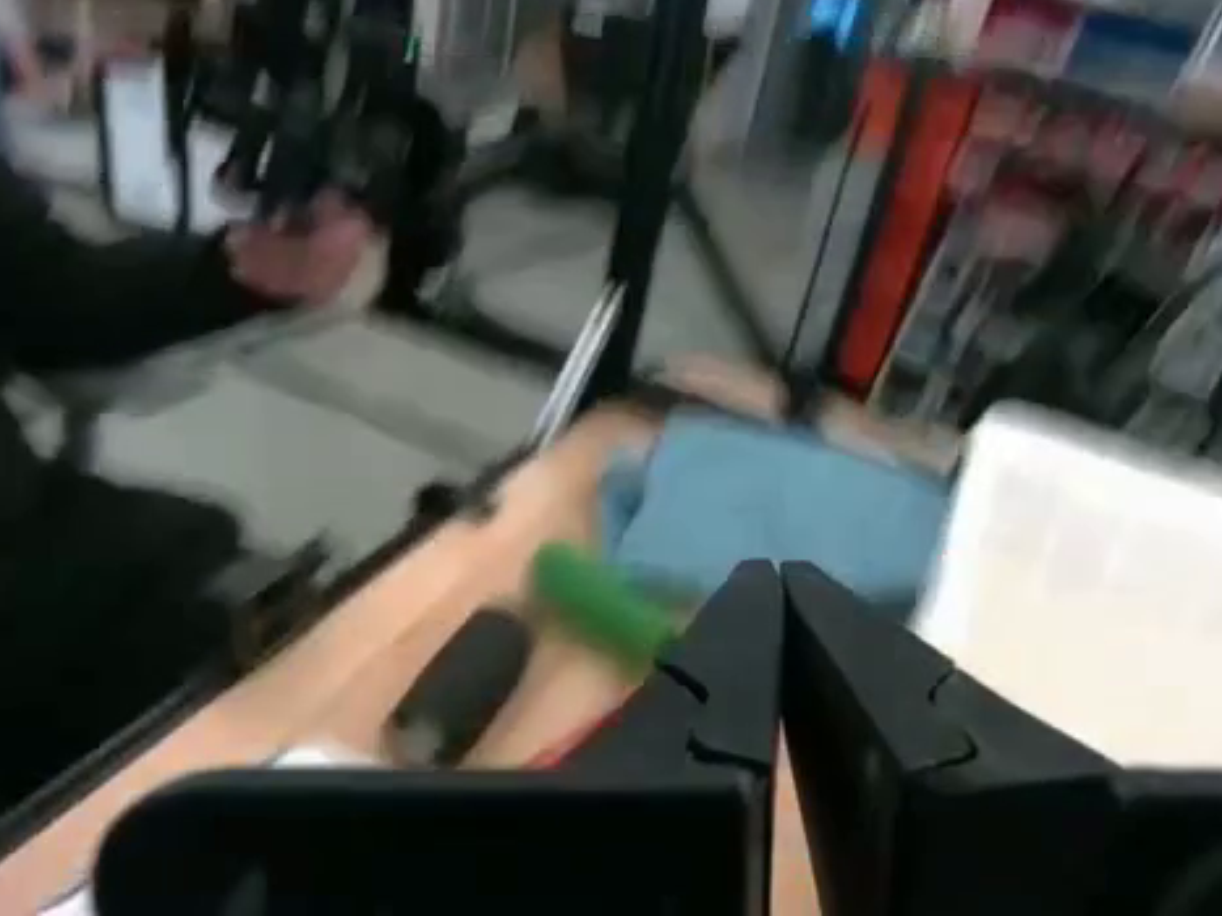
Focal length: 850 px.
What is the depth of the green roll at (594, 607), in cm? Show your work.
Real size ≈ 4.4 cm
Edge pixels: (575, 631), (620, 577)
Apparent size = √((620 − 575)² + (631 − 577)²) = 70 px
Distance from the camera = focal length × real size / apparent size = 850 × 4.4 / 70 = 53.4 cm
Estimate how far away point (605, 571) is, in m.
0.530
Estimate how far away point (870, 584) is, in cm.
56.1
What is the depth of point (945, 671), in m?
0.073
